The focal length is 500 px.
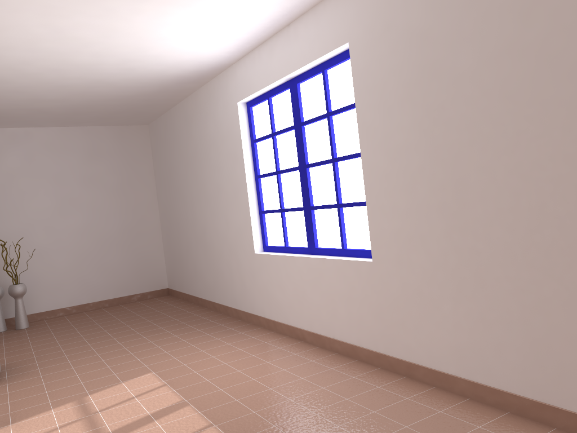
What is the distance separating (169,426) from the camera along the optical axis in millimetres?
2769

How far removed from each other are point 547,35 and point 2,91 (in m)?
4.62

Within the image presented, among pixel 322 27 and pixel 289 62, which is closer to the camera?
pixel 322 27

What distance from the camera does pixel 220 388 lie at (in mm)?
3272

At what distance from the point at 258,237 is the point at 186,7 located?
7.23 ft

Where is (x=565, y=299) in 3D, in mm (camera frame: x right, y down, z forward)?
(1209, 363, 2181)

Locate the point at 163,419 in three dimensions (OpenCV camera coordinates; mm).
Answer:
(-717, 1167, 2872)

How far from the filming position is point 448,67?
2577 mm

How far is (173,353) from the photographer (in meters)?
4.21

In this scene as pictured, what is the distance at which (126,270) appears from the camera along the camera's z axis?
23.1ft

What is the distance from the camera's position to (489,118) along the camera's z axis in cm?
240

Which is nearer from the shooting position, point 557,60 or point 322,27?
point 557,60

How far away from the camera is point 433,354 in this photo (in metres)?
2.90

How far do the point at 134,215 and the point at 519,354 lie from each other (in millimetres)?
5815

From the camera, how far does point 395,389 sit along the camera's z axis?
292cm

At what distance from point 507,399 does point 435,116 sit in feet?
4.88

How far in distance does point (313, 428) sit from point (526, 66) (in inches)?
78.8

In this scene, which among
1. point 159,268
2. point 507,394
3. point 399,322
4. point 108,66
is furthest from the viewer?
point 159,268

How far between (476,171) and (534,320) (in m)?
0.76

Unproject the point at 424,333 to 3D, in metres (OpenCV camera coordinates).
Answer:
(0.80, 0.69, 2.94)

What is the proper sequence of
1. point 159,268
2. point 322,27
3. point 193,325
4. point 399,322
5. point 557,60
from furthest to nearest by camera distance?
point 159,268, point 193,325, point 322,27, point 399,322, point 557,60

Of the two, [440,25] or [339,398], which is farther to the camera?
[339,398]

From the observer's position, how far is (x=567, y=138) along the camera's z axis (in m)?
2.09
